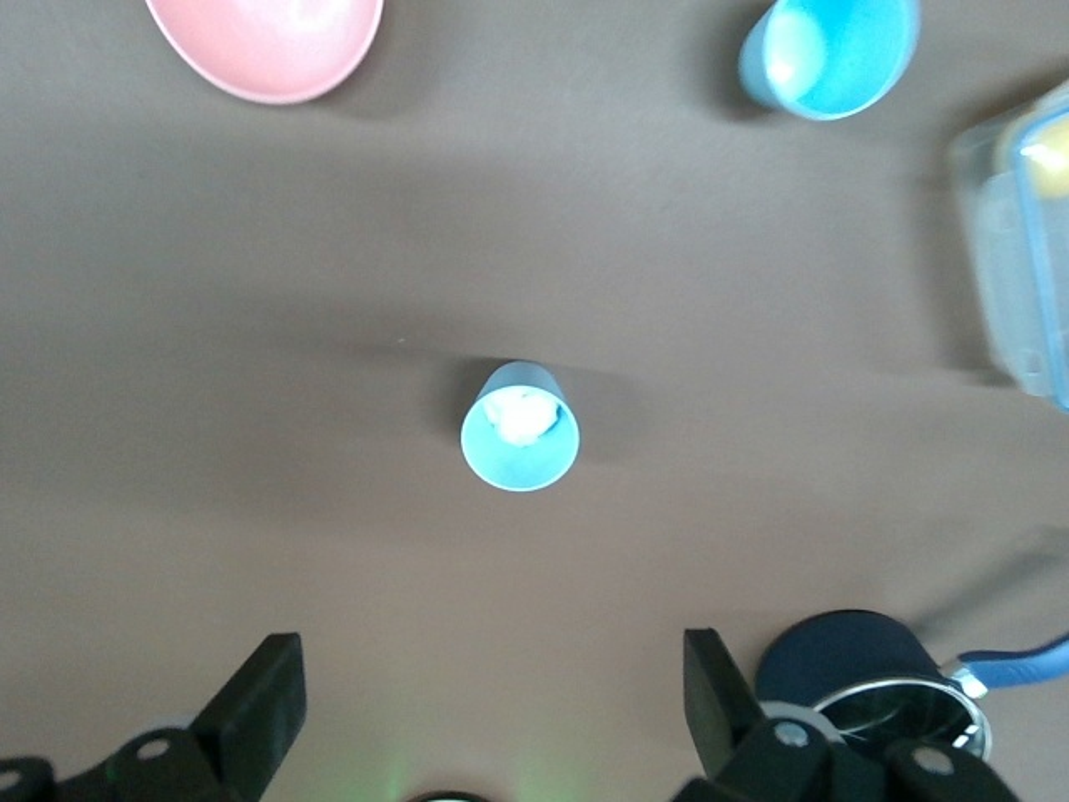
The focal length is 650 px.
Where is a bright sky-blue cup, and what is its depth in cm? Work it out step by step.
Position in the image: (528, 466)
Opposite edges: (489, 376), (545, 487)
Span in pixels = √((545 − 489)² + (487 − 376)²) = 124 px
Physical span ≈ 8.8 cm
Distance = focal length × physical span / span in pixels = 650 × 8.8 / 124 = 46.1 cm
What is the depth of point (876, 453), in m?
0.521
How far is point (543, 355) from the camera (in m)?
0.492
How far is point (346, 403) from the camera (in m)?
0.507
